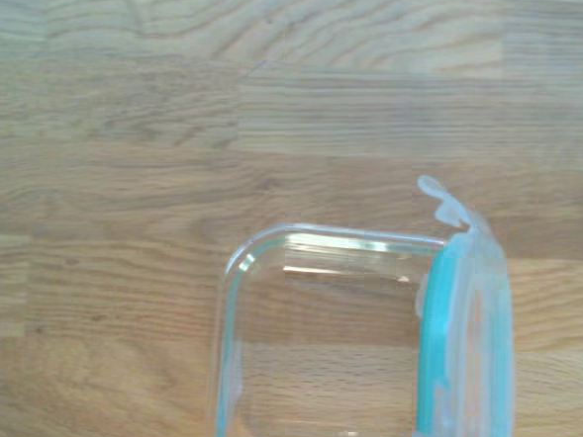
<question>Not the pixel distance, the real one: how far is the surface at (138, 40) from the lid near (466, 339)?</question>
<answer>23.7 centimeters</answer>
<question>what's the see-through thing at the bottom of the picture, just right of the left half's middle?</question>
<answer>it's a clear food storage container.</answer>
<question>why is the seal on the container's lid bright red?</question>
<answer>the seal isn't red, it's turquoise.</answer>
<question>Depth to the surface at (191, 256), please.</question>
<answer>30.8 centimeters</answer>
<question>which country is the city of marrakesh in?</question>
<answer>morocco</answer>
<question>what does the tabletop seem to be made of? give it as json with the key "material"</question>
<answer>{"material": "wood"}</answer>
